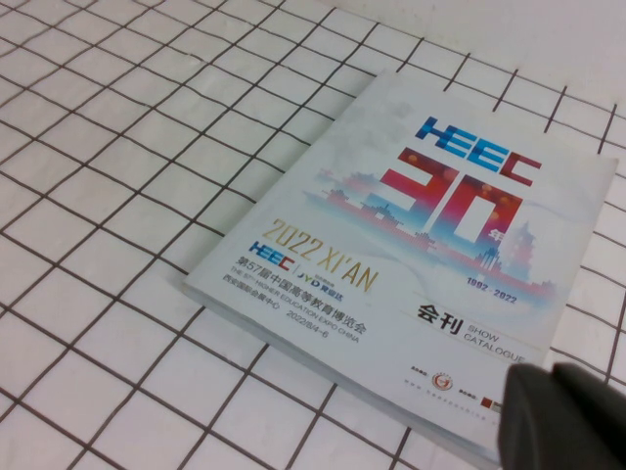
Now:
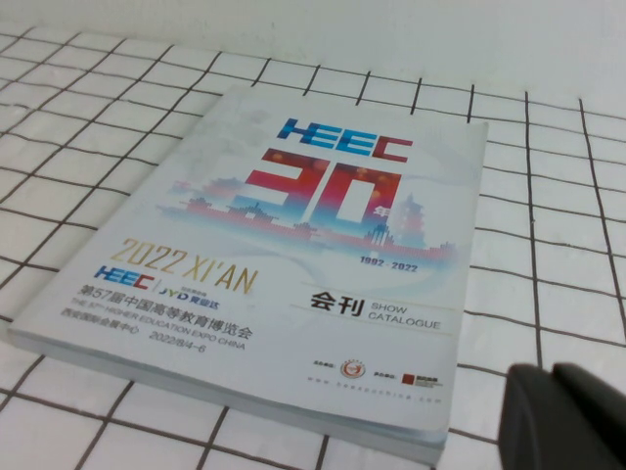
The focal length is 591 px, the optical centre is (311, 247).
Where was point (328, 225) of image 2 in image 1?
[445, 240]
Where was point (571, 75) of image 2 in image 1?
out of view
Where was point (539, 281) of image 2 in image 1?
[622, 332]
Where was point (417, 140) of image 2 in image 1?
[546, 163]
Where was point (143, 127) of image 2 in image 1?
[297, 99]
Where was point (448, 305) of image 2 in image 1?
[535, 342]
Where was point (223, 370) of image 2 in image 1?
[339, 357]
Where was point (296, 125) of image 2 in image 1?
[435, 126]
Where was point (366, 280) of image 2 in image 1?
[468, 301]
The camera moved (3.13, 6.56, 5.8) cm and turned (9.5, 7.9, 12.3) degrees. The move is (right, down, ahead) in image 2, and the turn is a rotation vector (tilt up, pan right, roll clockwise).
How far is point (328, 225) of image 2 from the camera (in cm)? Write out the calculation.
Same point in image 1: (445, 240)
Lens distortion: small
With the camera's turn undone = (445, 240) rotated by (-9.5, -7.9, -12.3) degrees = (369, 318)
Disparity in y = 318 - 225 = 93 px
Pixels from centre = 318 - 247 = 71 px
Depth = (focal length * move down - pixels from centre * move ahead) / disparity = (591 * 6.56 - 71 * 5.8) / 93 = (3876.96 - 411.8) / 93 = 3465.16 / 93 = 37.3 cm
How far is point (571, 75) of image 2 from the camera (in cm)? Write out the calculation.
Same point in image 1: out of view, so can't triangulate
Depth ≈ 53.5 cm
